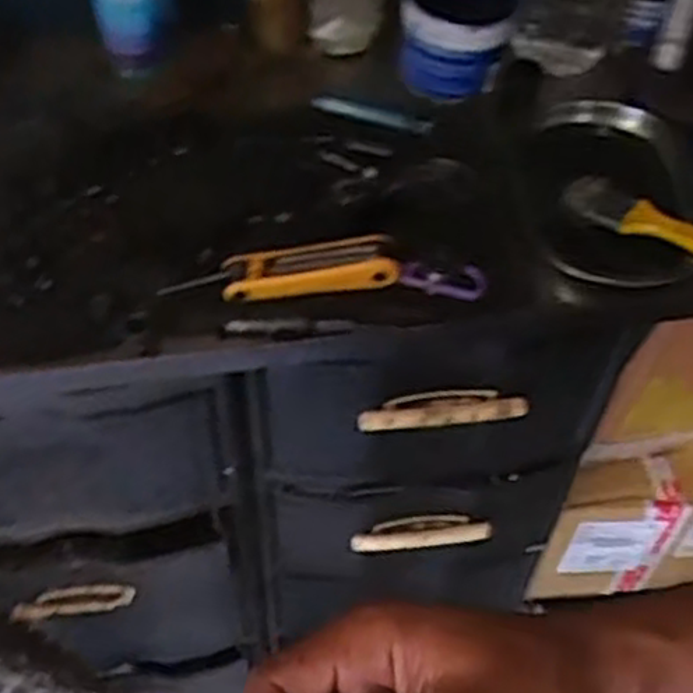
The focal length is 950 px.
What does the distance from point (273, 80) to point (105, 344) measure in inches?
14.68

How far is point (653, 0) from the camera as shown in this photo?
0.925 metres

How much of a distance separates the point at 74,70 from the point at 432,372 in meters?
0.441

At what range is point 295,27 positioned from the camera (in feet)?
3.024

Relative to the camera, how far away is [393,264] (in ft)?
2.442

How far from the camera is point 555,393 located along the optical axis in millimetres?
837

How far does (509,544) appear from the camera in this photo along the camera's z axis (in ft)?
3.519

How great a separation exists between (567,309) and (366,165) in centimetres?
22.2

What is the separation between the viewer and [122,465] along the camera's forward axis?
31.87 inches

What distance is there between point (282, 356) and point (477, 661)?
1.338ft

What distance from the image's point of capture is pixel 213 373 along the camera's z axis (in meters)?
0.722

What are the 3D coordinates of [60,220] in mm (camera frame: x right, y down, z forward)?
(-238, -105, 775)

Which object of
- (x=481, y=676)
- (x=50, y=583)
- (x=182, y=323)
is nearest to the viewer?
(x=481, y=676)

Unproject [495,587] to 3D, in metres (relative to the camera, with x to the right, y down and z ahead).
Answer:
(0.176, 0.288, 1.145)

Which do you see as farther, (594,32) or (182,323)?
(594,32)

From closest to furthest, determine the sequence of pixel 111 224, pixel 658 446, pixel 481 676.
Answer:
pixel 481 676 < pixel 111 224 < pixel 658 446

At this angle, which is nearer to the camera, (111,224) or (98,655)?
(111,224)

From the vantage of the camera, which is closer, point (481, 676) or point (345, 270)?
point (481, 676)

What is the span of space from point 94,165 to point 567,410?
47.1 cm

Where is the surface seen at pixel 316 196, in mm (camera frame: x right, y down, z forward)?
(-27, -129, 824)

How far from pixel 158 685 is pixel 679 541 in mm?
677

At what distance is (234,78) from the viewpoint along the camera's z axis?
3.036 feet

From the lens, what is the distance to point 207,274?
757 mm
